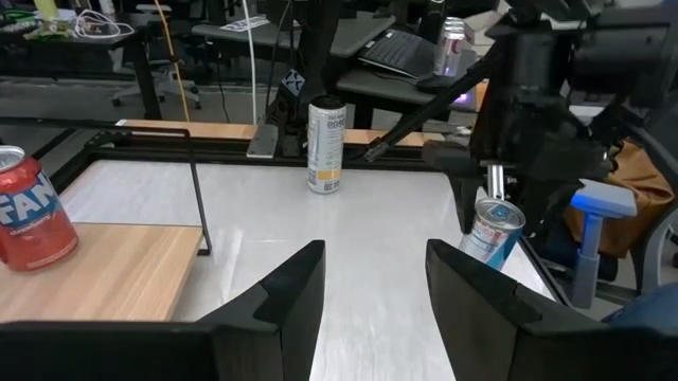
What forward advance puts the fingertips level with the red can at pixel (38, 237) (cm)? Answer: The remaining forward travel before the fingers are even with the red can is 19.9 centimeters.
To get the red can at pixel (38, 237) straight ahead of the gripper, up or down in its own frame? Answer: In the gripper's frame, pointing straight at the red can at pixel (38, 237) requires the gripper to move down.
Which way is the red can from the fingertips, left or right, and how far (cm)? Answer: The lateral shift required before the jaws line up with the red can is 30.8 centimeters to the left.
